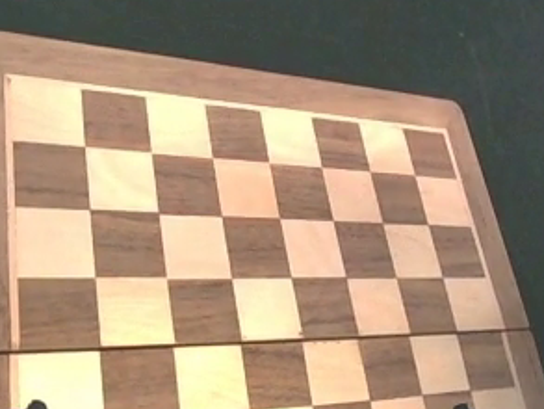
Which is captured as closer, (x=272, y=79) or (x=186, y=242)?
(x=186, y=242)

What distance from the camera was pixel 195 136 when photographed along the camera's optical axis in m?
0.34

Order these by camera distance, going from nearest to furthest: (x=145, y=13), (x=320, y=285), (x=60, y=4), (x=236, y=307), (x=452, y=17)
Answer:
(x=236, y=307)
(x=320, y=285)
(x=60, y=4)
(x=145, y=13)
(x=452, y=17)

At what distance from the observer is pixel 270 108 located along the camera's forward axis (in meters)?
0.37

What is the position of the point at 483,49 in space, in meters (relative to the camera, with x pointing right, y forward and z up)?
(0.152, 0.530, 0.112)

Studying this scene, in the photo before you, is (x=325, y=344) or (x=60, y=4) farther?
(x=60, y=4)

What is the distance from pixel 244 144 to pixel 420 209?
10.6cm

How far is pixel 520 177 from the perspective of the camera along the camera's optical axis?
1.605ft

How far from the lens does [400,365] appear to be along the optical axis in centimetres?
34.6

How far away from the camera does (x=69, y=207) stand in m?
0.30

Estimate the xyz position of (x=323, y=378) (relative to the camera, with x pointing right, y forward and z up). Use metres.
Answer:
(0.023, 0.323, -0.076)

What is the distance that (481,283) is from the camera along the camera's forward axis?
1.291ft

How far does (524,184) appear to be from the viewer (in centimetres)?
48.7

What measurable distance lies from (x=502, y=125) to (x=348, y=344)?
0.24 metres

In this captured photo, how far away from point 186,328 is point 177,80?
12.3cm

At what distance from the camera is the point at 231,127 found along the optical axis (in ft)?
1.17

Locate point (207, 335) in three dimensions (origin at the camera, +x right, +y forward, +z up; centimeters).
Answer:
(-2.7, 30.4, -5.4)

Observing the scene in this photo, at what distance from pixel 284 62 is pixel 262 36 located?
2.0cm

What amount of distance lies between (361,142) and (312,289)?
9.6cm

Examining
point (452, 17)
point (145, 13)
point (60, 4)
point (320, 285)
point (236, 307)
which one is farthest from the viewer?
point (452, 17)

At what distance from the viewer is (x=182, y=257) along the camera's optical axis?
31.4 centimetres

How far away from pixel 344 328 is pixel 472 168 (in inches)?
5.76

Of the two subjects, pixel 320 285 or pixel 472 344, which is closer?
pixel 320 285
